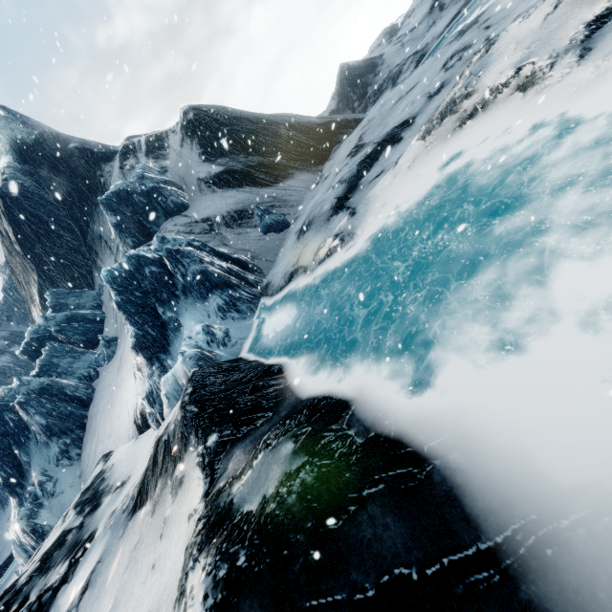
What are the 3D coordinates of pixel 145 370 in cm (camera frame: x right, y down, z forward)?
(-698, 281, 1333)

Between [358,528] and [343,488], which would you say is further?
[343,488]

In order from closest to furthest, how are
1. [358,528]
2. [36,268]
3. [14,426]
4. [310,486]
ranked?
[358,528]
[310,486]
[14,426]
[36,268]

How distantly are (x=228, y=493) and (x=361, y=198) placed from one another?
900cm

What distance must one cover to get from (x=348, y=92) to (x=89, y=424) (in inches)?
1412

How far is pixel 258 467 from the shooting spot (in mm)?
4301

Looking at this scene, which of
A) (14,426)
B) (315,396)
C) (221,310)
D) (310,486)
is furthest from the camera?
(14,426)

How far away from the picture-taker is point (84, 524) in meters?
10.3

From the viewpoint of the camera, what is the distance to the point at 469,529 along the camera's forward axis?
240 cm

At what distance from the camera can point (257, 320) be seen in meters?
11.7

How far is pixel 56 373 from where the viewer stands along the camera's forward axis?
71.8ft

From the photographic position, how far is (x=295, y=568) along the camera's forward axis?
2.80m

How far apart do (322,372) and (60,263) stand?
3522 centimetres

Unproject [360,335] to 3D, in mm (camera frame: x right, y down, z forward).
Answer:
(1067, 566, 5938)

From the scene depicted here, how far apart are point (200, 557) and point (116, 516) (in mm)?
6600

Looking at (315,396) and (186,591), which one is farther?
(315,396)

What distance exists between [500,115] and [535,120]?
1.27m

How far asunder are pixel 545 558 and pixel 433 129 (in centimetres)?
953

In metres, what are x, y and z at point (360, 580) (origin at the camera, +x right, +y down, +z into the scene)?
(0.44, 2.24, 2.49)

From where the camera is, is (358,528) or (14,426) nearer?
(358,528)

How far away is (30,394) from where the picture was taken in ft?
64.6

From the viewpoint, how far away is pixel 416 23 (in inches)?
1111

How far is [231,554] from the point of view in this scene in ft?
10.6
